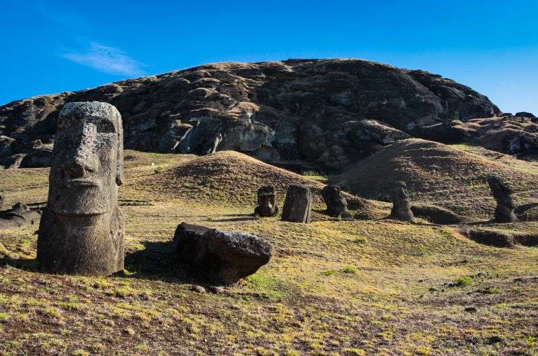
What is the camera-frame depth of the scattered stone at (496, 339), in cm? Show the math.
Edges: (487, 341), (502, 338)
Real size parallel to the image plane ≈ 30.1 cm
Size in the image = √((502 - 487)² + (341 - 338)²) = 15 px
Focal length ≈ 460 px
Distance = focal length × real size / size in the image = 460 × 30.1 / 15 = 923.1 cm
